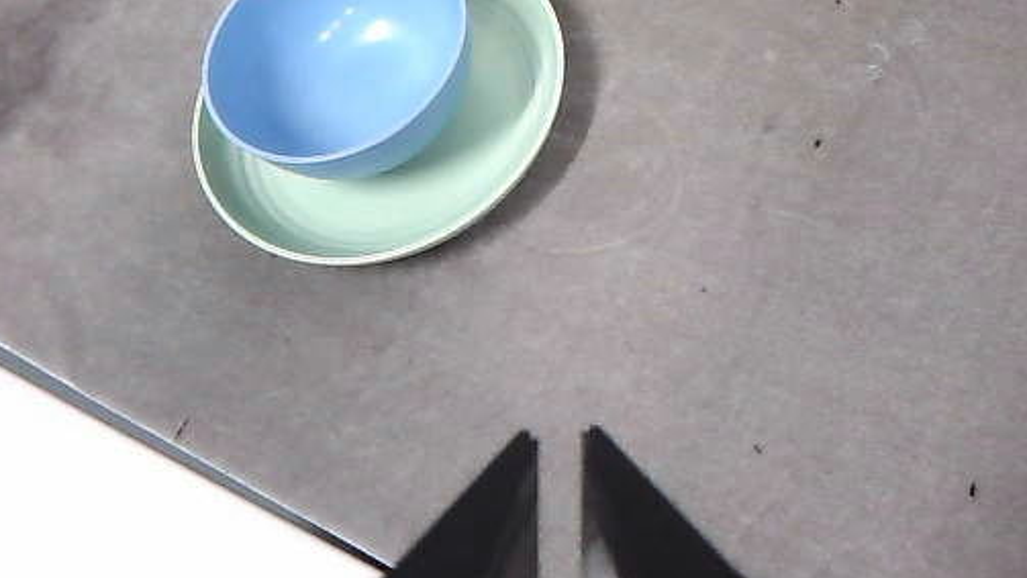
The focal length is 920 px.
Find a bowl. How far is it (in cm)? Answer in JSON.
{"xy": [337, 54], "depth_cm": 49.3}
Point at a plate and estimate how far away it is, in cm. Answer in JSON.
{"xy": [382, 217], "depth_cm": 45.5}
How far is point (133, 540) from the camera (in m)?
0.418
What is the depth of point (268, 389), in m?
0.438
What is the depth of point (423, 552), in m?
0.089
